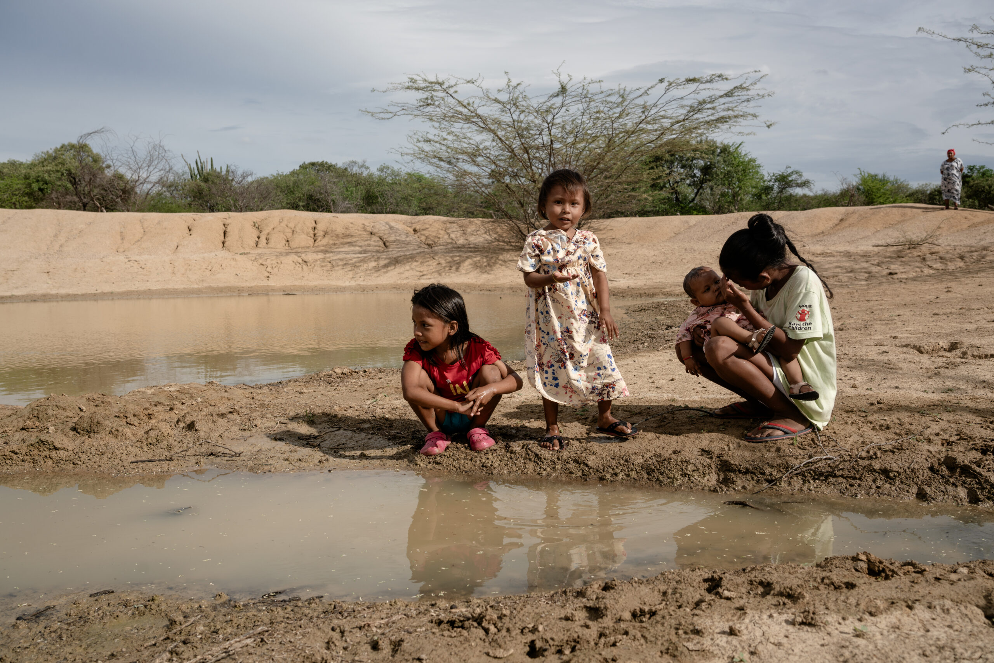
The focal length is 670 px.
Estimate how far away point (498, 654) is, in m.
1.803
